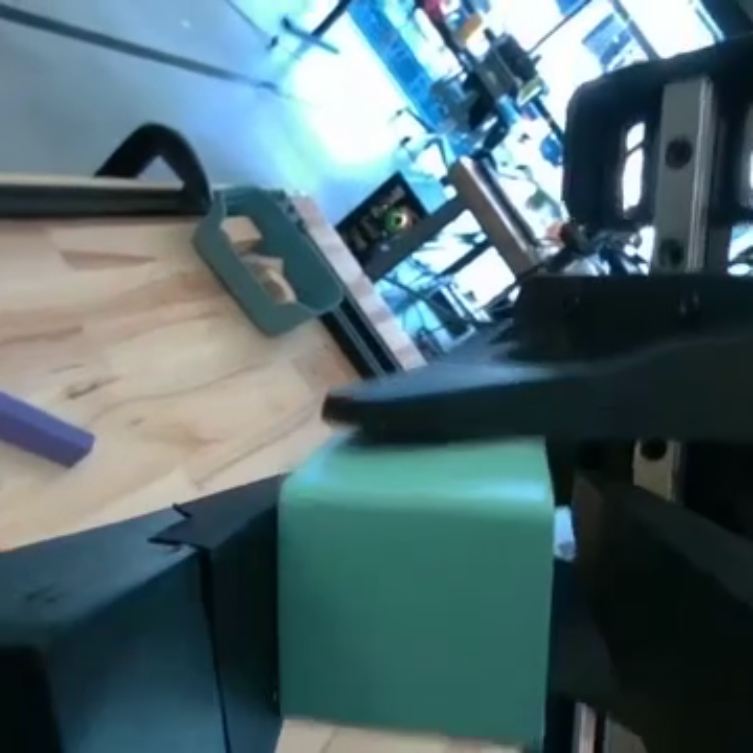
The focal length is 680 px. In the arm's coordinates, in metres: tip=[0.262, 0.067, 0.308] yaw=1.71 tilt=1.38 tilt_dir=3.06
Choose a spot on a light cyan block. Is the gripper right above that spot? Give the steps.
Light cyan block: at (413, 597)
Going straight down, the gripper lands at: (450, 502)
Error right in the image ~ -0.013 m
Error up in the image ~ -0.025 m
Image right, in the arm's axes = (cos(yaw), sin(yaw)) = (cos(1.71), sin(1.71)) = (-0.139, 0.990)
Image up, in the arm's axes = (-sin(yaw), cos(yaw)) = (-0.990, -0.139)
Move = error right * image right + error up * image up = -0.013 * (-0.139, 0.990) + (-0.025) * (-0.990, -0.139) = (0.027, -0.009) m
Target = tip + move = (0.262, 0.067) + (0.027, -0.009) = (0.289, 0.058) m
Length of the move = sqrt(0.027**2 + (-0.009)**2) = 0.028 m
Lined up (within 0.02 m)? 0.028 >= 0.02, so no
